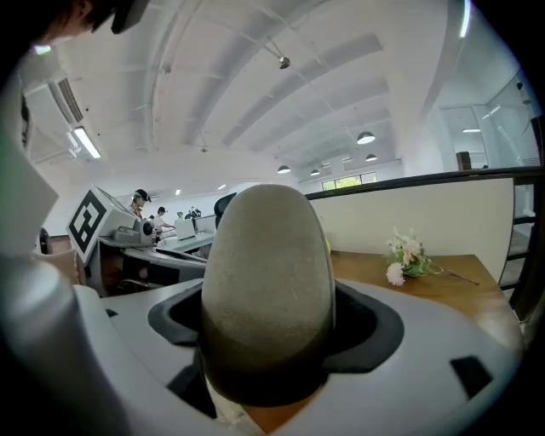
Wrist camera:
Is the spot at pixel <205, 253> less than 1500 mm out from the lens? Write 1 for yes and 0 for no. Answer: 0
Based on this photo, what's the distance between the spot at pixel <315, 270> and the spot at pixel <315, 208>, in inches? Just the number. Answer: 23.4
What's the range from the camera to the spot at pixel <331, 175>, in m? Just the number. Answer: 5.571
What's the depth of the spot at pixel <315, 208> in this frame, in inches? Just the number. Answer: 25.0
